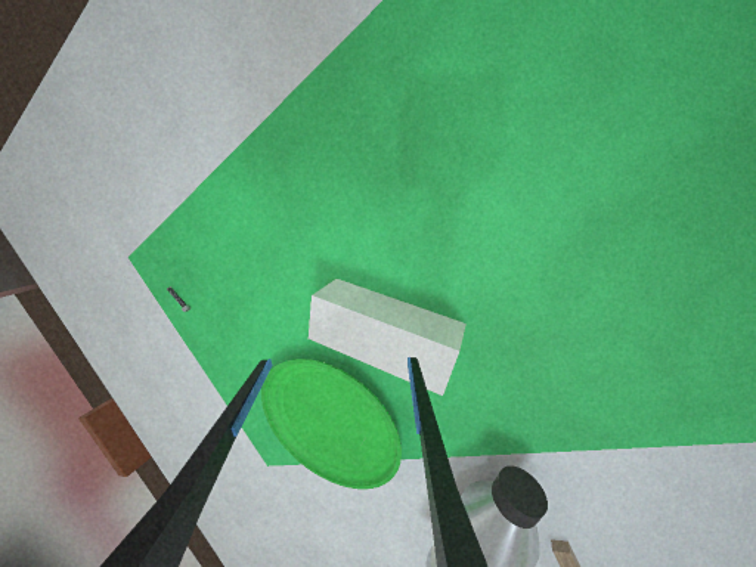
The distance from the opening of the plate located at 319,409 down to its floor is 1 centimetre.
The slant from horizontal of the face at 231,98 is 0 degrees.
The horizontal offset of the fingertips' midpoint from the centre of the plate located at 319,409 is 14 centimetres.
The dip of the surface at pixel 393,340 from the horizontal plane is 0 degrees.
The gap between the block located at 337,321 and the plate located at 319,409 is 4 centimetres.
